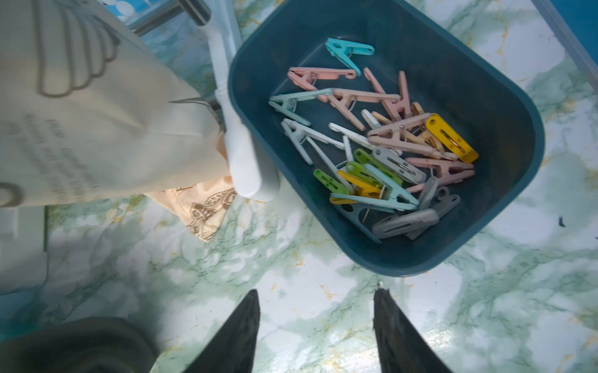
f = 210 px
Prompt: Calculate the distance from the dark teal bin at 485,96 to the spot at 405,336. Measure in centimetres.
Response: 18.2cm

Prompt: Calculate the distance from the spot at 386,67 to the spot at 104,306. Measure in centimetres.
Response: 43.7cm

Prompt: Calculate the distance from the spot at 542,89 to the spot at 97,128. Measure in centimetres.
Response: 36.0cm

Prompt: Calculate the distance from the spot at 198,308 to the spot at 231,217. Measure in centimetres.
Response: 10.3cm

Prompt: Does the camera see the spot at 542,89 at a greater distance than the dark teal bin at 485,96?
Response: yes

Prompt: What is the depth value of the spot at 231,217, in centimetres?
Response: 24.9cm

